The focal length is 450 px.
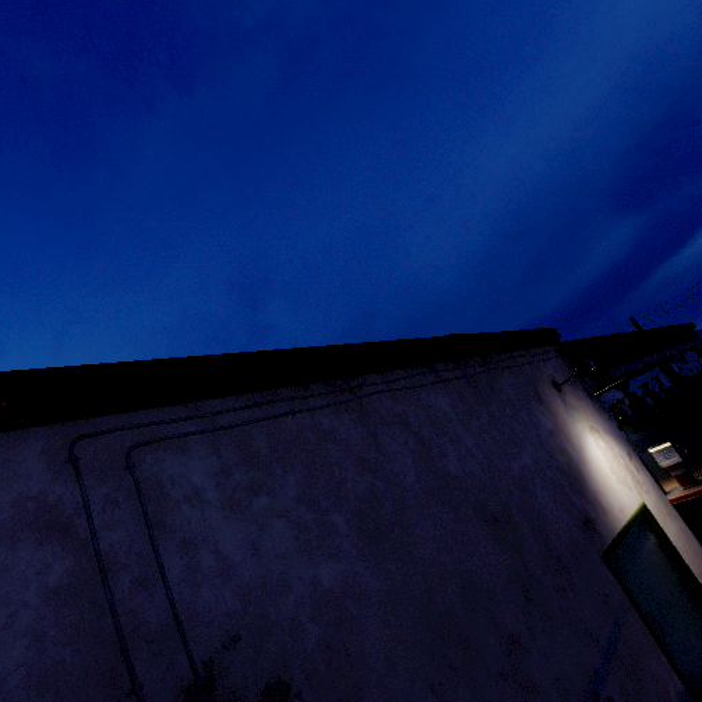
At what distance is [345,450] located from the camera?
3067mm

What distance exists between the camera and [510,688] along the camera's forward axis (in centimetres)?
276

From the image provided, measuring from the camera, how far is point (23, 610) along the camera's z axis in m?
1.56

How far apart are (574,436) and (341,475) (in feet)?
12.4

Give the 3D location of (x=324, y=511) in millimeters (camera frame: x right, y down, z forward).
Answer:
(-168, 1002, 2665)

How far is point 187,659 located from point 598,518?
4377 millimetres

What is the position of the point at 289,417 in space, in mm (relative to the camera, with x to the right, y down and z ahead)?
(-416, 469, 2923)

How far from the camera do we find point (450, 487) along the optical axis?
3.53m

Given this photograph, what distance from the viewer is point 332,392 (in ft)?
10.8

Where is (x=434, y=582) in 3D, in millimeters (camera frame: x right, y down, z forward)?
(541, 1540, 2877)

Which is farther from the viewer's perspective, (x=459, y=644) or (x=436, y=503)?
(x=436, y=503)

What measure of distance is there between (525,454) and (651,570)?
78.8 inches

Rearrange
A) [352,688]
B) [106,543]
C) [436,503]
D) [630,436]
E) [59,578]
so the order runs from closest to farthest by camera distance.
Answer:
[59,578] < [106,543] < [352,688] < [436,503] < [630,436]

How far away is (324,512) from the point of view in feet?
8.73

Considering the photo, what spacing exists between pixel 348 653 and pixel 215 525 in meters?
0.97

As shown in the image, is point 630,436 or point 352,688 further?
point 630,436

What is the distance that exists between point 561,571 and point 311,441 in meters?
2.56

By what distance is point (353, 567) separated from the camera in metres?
2.57

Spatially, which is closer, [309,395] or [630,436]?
[309,395]

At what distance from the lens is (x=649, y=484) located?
607cm

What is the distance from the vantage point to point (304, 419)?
9.84 ft

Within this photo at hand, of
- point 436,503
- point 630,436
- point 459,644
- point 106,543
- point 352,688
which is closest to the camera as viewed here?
point 106,543

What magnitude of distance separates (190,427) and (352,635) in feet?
4.70
